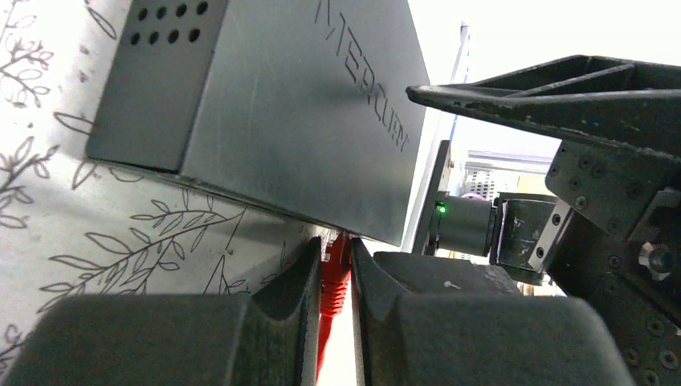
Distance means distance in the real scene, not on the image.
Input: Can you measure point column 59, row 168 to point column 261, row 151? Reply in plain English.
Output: The distance of point column 59, row 168 from point column 261, row 151 is about 3.5 cm.
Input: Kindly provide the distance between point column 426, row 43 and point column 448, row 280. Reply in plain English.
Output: The real-world distance between point column 426, row 43 and point column 448, row 280 is approximately 20.5 cm.
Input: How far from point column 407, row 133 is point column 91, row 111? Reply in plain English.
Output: Between point column 91, row 111 and point column 407, row 133, the distance is 13.2 cm.
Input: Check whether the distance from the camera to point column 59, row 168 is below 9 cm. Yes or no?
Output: Yes
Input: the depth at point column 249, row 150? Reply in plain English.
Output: Relative to the camera, point column 249, row 150 sits at a depth of 6.7 cm.
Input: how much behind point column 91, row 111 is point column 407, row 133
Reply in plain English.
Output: Point column 407, row 133 sits deeper in the scene than point column 91, row 111, by 10.5 cm.
